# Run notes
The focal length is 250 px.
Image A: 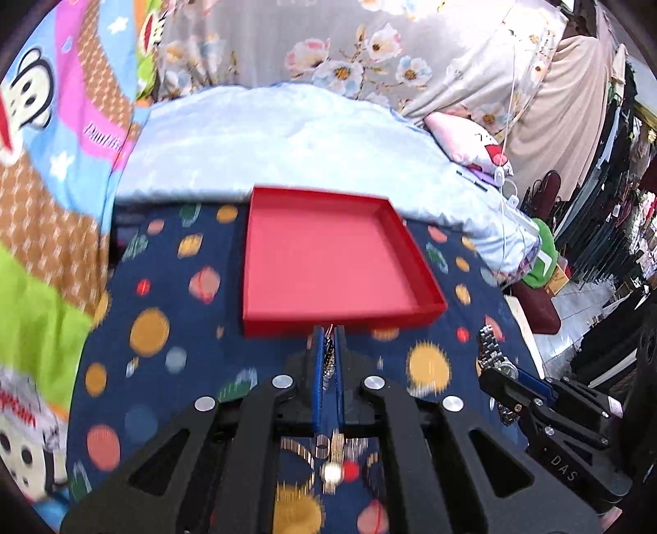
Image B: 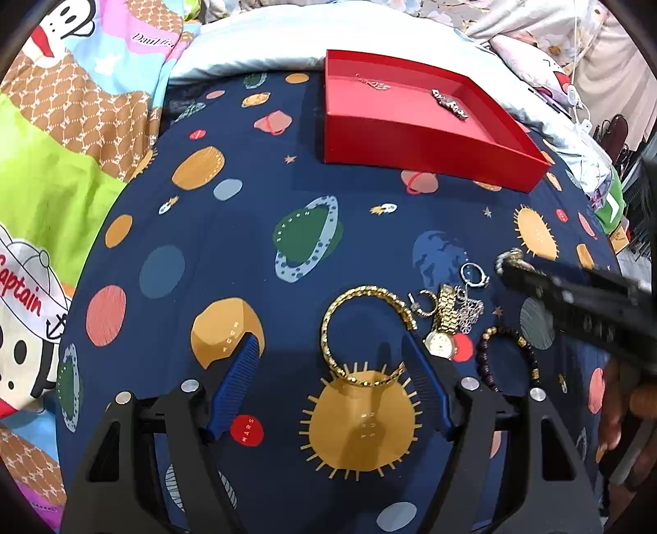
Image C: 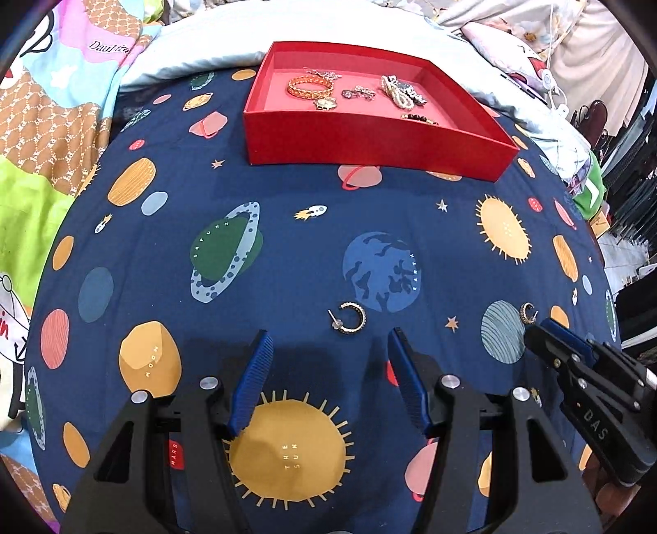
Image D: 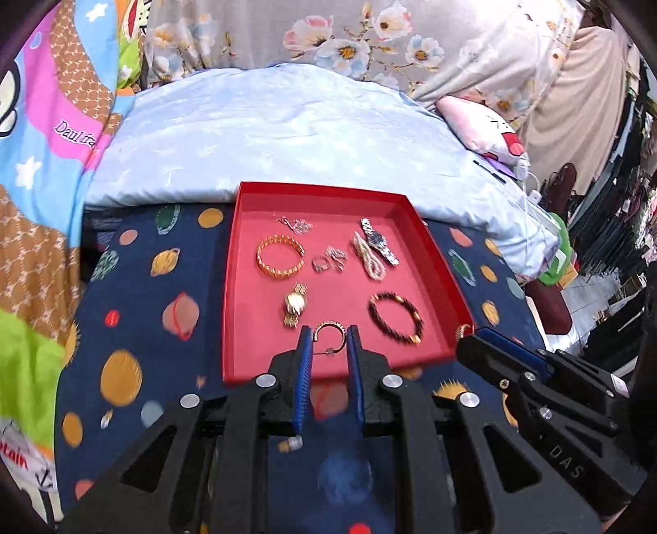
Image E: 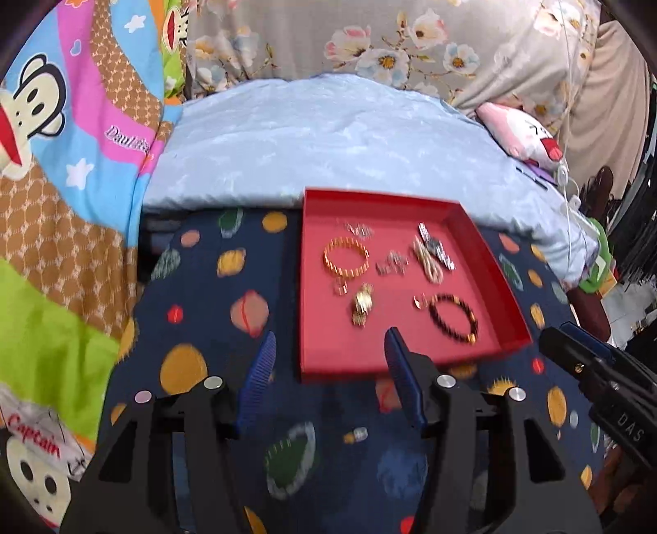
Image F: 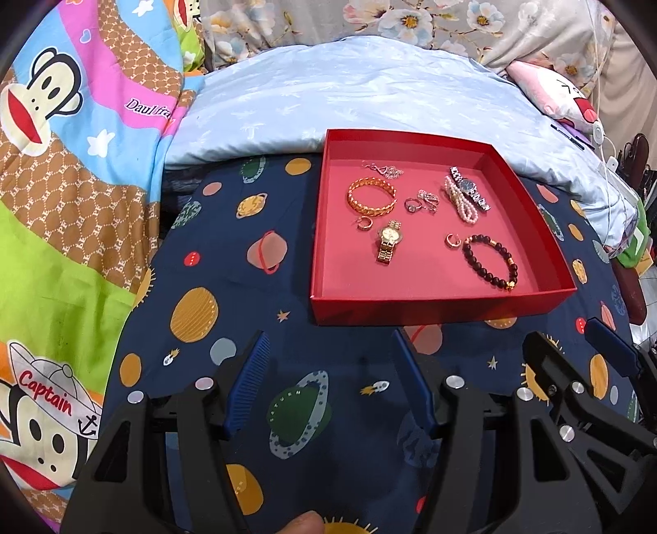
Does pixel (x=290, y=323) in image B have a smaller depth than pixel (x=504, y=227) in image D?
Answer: yep
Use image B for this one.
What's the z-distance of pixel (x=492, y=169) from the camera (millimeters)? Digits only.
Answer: 195
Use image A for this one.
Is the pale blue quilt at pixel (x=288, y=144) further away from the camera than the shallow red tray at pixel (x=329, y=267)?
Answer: yep
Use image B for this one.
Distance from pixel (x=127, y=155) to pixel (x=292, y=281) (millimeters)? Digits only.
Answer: 299
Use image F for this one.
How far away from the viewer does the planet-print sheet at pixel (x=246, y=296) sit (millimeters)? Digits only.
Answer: 218
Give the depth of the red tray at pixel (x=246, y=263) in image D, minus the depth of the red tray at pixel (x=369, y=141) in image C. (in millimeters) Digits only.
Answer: 107
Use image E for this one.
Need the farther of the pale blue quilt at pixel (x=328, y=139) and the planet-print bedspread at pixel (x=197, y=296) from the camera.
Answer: pale blue quilt
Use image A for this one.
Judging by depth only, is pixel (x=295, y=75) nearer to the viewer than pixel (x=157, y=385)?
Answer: nope
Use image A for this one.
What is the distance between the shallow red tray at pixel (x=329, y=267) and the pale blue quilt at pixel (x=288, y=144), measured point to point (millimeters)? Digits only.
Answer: 359
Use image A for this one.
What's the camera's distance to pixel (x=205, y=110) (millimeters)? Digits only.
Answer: 628
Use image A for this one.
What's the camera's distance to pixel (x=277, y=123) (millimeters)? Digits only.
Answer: 646
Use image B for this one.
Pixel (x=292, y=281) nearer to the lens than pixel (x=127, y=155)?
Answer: yep
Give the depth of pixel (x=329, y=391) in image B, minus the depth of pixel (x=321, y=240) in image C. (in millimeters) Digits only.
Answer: -30
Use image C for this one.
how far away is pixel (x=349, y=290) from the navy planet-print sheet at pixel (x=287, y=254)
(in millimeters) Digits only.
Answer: 43
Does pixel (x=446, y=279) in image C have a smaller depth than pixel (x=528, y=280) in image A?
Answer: yep
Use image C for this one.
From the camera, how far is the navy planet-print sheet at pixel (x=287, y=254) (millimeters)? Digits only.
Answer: 150
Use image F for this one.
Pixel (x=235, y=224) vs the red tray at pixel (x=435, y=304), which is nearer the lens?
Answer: red tray at pixel (x=435, y=304)
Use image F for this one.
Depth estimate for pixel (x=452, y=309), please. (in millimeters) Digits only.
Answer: 168
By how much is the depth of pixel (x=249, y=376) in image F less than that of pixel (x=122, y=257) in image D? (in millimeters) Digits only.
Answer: 153
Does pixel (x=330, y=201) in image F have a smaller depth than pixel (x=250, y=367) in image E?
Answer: nope
